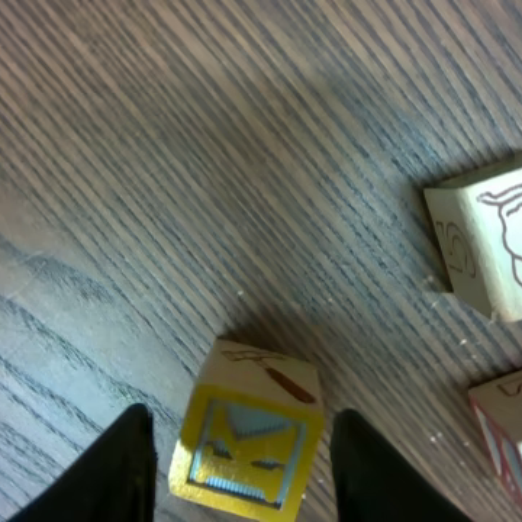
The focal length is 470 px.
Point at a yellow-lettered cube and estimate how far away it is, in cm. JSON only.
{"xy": [254, 413], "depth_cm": 10.2}
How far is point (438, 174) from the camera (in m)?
0.123
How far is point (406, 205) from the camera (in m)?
0.125
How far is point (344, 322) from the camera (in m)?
0.130
